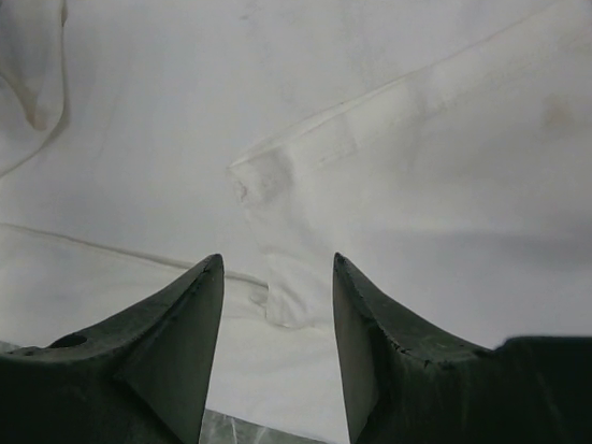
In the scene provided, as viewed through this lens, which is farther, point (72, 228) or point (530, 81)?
point (72, 228)

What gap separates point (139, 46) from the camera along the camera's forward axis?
26.7 centimetres

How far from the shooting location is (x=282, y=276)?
0.255 meters

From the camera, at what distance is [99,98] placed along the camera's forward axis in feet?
0.960

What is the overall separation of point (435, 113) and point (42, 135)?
299 mm

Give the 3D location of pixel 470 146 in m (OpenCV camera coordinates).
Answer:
(0.080, -0.035, 0.194)

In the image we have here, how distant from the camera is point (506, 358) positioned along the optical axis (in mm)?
35

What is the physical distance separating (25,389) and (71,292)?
352mm

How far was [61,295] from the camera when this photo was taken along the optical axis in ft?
1.192

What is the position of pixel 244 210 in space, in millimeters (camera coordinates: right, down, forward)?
(-31, -7, 257)

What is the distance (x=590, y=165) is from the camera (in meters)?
0.175

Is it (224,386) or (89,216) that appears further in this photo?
(89,216)

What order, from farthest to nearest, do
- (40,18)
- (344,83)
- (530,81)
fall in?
(40,18) → (344,83) → (530,81)

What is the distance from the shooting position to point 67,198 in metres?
0.332

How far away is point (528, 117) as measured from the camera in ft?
0.594

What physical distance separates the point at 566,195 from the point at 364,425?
5.95 inches

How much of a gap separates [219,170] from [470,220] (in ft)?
0.478

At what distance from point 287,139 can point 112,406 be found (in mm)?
190

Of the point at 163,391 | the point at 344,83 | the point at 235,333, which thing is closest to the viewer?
the point at 163,391

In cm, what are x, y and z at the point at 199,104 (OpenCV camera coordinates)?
(-5.9, -7.2, 25.6)

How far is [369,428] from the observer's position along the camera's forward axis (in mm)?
79

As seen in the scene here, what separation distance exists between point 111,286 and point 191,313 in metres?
0.258

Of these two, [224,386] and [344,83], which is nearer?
[344,83]
